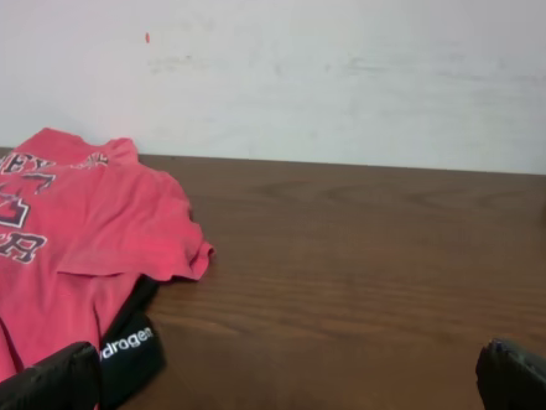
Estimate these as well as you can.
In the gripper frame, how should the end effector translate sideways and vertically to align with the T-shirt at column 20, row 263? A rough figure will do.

left by 23 cm, then down by 11 cm

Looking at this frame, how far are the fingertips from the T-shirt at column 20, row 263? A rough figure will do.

33 cm

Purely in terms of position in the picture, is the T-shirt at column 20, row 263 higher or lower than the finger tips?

higher

